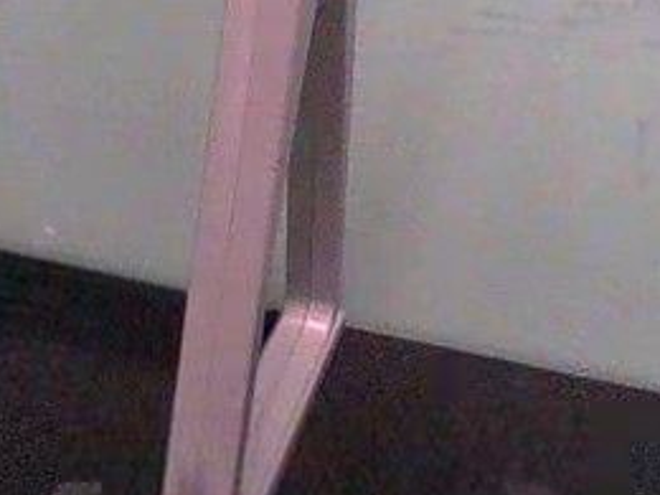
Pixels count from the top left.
Q: Next: point (112, 333) or point (3, 455), which is closer to the camera? Tell me briefly.
A: Point (3, 455), it seems.
Q: Quick one: point (13, 145) or point (270, 156), which is farther out from the camera? Answer in a sentence.
A: Point (13, 145) is further away.
Q: How far into the scene is point (95, 191), counting from the camera? Tell me briefly.
A: Somewhere near 459 mm.
Q: Tell me if point (341, 369) is nearer to the camera than 800 mm.
A: yes
Q: distance from camera to point (392, 415)? Tell me briefly.
A: Maybe 392 mm.
